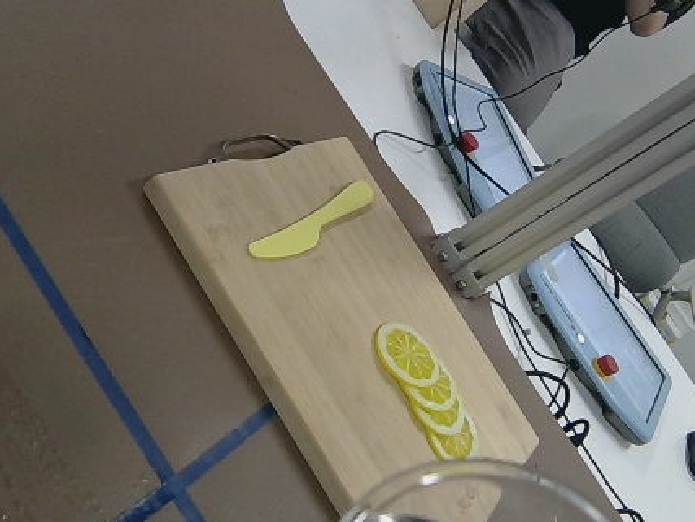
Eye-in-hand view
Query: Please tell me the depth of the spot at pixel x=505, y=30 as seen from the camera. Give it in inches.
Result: 57.5
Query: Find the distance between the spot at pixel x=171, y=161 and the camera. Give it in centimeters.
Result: 54.8
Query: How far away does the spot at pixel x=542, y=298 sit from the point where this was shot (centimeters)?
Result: 103.2
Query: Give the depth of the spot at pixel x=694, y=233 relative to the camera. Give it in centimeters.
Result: 203.4
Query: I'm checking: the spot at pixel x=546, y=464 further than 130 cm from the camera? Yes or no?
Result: no
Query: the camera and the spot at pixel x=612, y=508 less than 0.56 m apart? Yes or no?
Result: no
